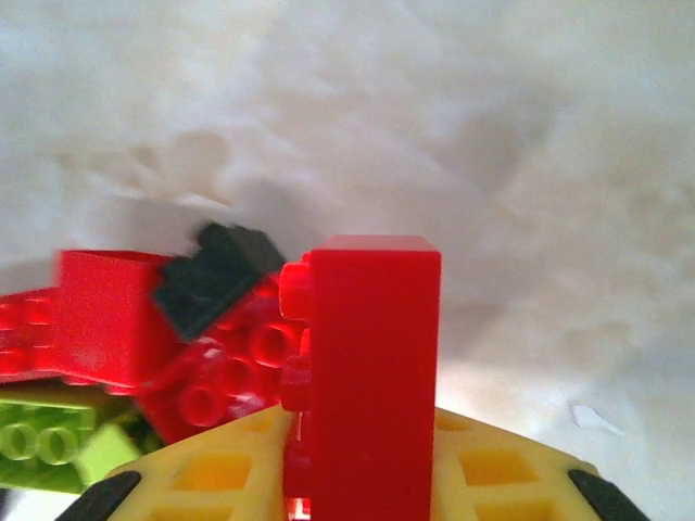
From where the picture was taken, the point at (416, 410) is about 6.2 cm away.
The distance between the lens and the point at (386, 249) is 6.3 cm.
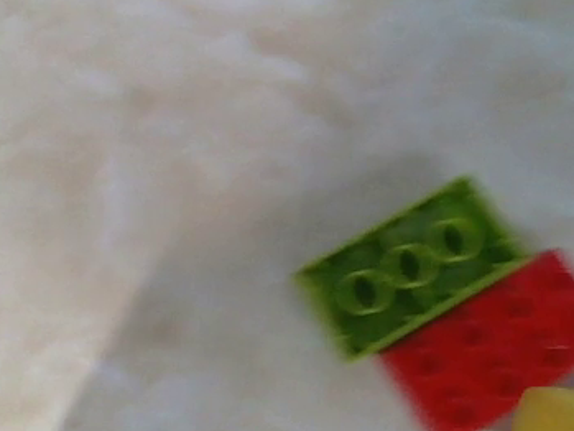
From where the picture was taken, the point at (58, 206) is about 21.7 cm away.
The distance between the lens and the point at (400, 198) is 23.2 cm.
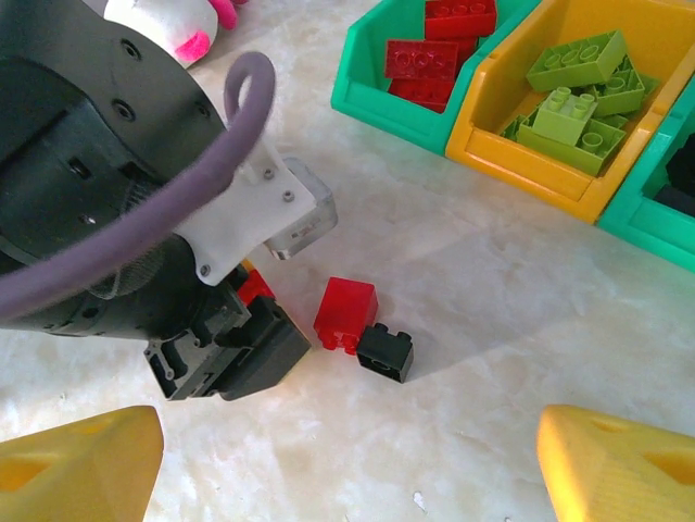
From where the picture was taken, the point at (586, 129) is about 30.6 cm away.
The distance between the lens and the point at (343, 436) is 27.1 cm.
